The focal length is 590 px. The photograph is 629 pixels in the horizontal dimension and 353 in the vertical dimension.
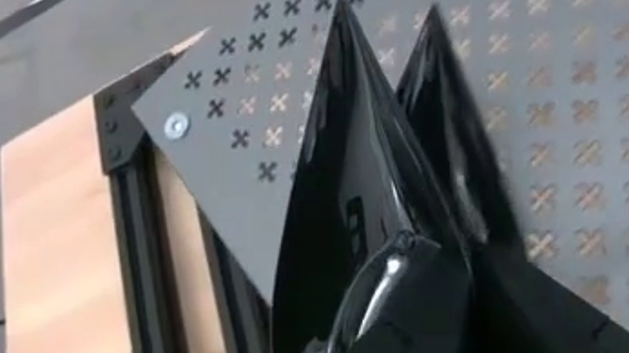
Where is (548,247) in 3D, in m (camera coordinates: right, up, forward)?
(0.056, -0.017, 0.133)

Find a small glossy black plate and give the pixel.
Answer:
[383, 152]

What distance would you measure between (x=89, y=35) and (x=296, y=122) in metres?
1.662

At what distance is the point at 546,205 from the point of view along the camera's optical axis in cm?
13.7

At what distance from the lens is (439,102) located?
0.143 meters

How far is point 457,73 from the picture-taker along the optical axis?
0.156m

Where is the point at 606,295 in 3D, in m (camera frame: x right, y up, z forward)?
(0.066, -0.027, 0.124)

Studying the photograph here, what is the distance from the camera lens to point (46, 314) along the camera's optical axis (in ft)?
1.284

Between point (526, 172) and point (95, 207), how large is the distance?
1.045ft

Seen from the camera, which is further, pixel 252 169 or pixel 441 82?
pixel 252 169

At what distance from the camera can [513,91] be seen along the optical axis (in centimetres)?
15.1

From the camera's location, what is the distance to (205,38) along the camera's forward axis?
0.212 m

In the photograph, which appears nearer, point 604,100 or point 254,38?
point 604,100

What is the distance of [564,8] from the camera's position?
0.152 meters

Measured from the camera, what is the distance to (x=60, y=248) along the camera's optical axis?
403 millimetres

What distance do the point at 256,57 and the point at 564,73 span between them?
100 millimetres

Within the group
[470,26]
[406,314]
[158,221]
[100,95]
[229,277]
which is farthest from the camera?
[100,95]

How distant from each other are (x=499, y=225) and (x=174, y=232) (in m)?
0.263
